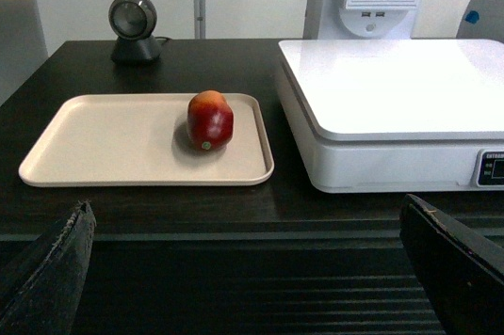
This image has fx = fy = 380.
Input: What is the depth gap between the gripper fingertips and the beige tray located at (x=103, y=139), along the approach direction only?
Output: approximately 36.2 cm
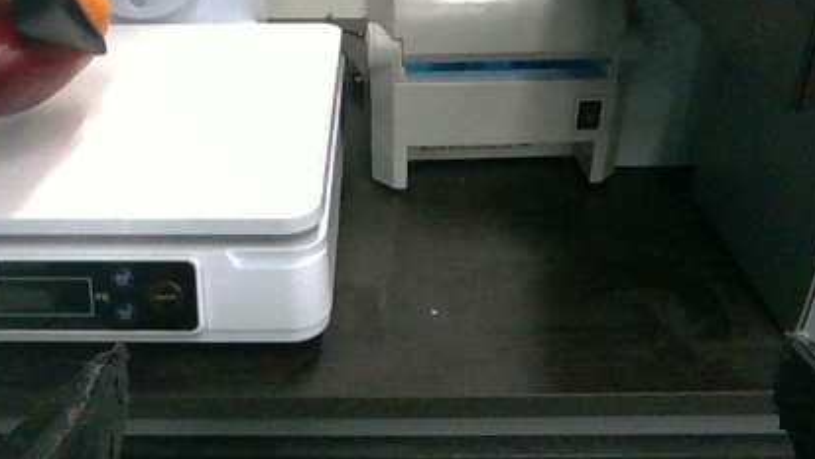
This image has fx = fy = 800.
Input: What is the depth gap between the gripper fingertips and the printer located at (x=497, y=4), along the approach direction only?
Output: approximately 41.3 cm
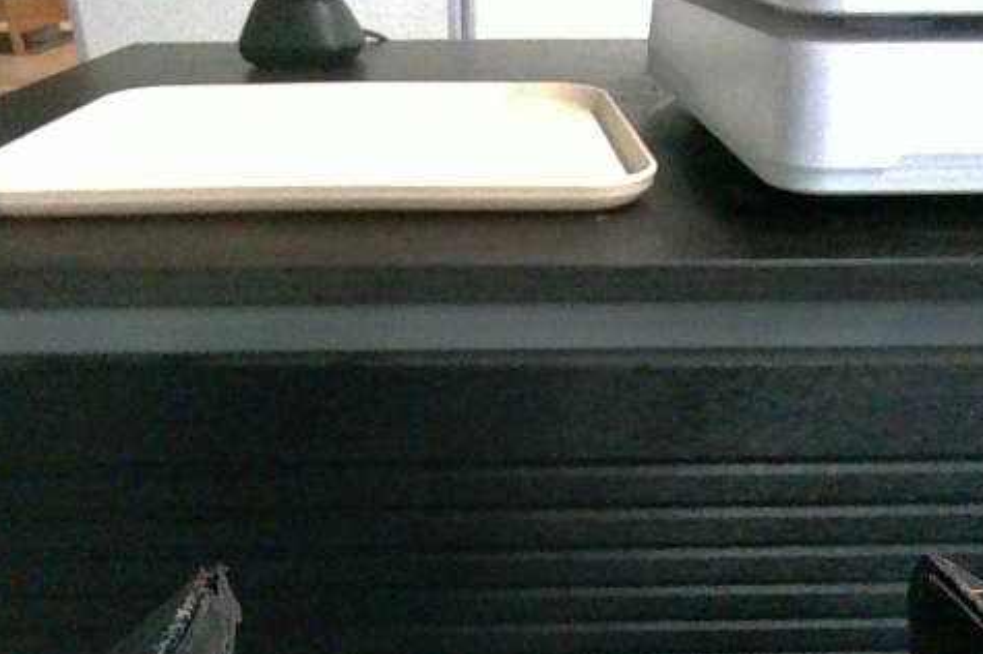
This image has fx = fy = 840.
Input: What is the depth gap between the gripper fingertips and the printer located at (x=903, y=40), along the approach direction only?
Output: approximately 24.1 cm
